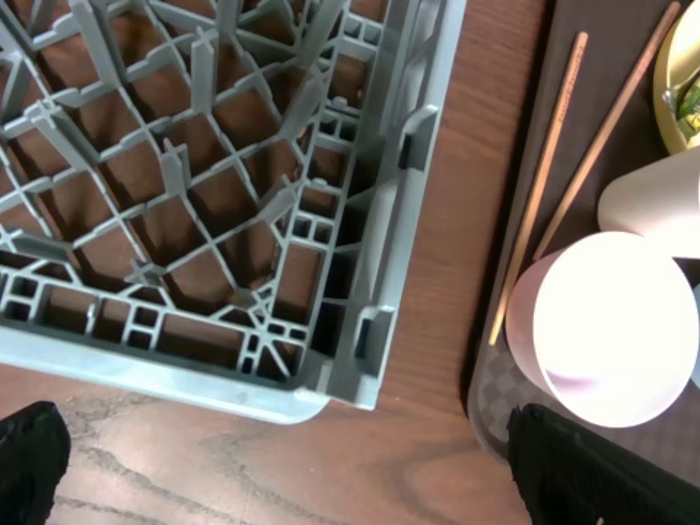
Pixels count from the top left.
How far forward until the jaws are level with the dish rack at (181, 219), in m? roughly 0.20 m
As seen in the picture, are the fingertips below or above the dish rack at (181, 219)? below
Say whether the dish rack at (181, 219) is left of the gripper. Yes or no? yes
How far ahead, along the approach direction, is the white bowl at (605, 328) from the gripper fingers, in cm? roughly 20 cm
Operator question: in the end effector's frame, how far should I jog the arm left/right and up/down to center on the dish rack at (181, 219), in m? 0.06 m to the left, then 0.03 m down
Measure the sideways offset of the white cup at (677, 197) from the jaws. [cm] 23 cm to the right
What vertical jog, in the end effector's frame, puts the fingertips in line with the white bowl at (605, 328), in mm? 112 mm down
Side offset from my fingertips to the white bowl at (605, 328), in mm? 223 mm to the right
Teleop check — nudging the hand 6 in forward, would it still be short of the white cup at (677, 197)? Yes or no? yes
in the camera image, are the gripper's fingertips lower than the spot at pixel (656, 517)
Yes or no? no
